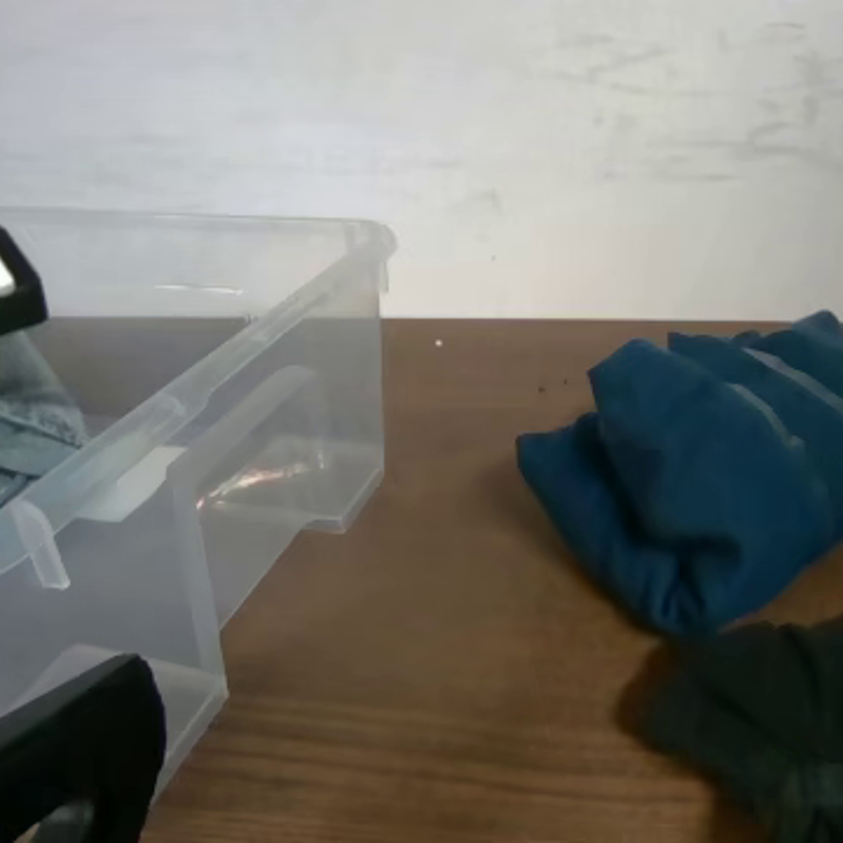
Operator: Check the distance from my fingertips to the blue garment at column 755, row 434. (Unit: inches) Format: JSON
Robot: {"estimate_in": 9}
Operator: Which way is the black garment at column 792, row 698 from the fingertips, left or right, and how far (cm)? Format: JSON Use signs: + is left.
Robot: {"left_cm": -9}
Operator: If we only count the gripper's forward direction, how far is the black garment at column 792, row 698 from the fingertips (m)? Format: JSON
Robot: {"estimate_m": 0.12}
